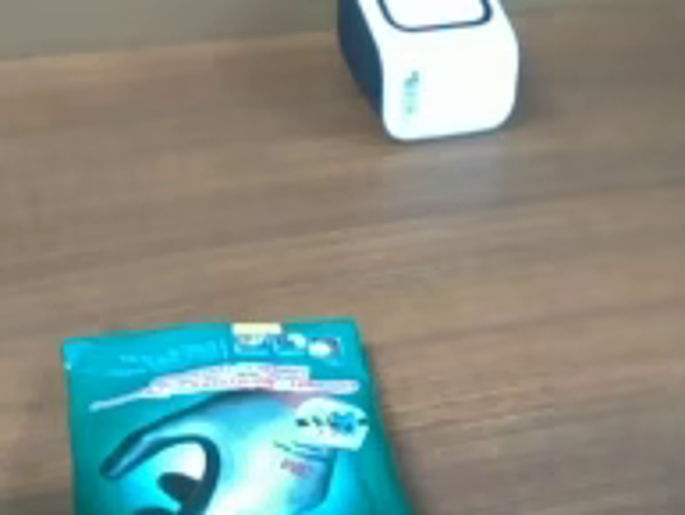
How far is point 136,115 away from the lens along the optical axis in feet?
2.37

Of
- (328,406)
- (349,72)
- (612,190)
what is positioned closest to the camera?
(328,406)

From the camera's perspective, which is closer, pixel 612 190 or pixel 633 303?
pixel 633 303

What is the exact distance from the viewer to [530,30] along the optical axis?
33.27 inches

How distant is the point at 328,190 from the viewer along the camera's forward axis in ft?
2.20

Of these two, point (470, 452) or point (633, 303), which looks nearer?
point (470, 452)

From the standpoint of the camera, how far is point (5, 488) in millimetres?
480

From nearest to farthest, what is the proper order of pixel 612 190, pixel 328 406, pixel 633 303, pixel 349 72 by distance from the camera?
pixel 328 406
pixel 633 303
pixel 612 190
pixel 349 72

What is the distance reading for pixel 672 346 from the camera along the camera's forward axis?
579 mm

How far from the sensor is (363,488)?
1.450 ft

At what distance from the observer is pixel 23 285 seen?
0.59 m

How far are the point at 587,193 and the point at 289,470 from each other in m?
0.31

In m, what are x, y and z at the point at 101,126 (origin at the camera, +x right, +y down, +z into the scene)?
(-0.148, -0.080, 0.711)

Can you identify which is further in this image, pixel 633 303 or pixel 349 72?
pixel 349 72

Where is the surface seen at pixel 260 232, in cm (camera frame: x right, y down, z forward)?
(-4.5, -1.3, 63.5)

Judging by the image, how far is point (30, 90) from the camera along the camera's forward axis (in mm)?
736

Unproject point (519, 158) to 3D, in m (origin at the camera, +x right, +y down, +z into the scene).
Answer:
(0.108, -0.060, 0.710)

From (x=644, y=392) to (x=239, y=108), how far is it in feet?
1.05

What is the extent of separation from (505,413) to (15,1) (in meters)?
0.43

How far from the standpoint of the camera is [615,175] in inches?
27.65

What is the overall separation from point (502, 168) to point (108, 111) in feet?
0.81

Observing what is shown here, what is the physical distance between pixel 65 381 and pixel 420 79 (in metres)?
0.29

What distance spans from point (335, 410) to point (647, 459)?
0.478 feet
